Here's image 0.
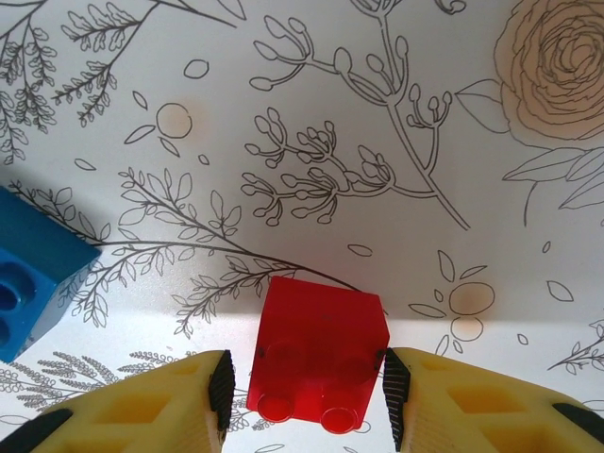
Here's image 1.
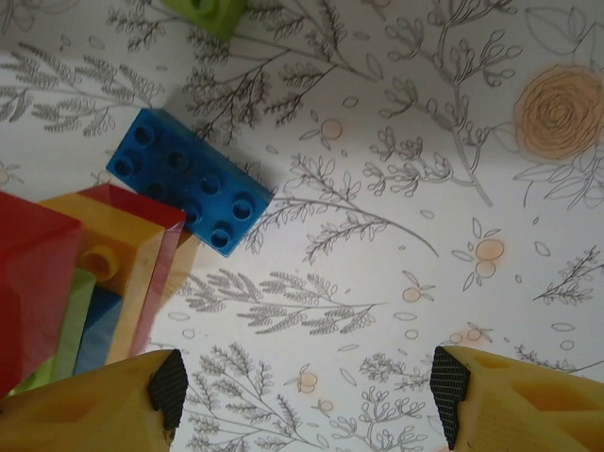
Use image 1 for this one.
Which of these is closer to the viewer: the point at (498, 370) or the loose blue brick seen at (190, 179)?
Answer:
I'd say the point at (498, 370).
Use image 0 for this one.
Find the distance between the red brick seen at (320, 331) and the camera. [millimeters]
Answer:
90 mm or so.
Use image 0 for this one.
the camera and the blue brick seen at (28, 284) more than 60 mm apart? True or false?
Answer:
true
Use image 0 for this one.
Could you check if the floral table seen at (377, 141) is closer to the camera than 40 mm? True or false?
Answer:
false
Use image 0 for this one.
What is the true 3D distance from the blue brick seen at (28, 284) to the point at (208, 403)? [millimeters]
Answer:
Looks like 54 mm.
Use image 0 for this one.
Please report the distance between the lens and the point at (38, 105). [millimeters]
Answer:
It's 92 mm away.
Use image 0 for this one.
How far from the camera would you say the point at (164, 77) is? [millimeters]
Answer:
Roughly 89 mm.
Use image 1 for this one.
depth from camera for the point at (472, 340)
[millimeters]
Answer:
Around 189 mm.
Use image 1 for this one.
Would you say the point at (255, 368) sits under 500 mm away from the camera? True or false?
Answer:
true
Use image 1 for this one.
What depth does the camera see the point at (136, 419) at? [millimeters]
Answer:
That's 69 mm.
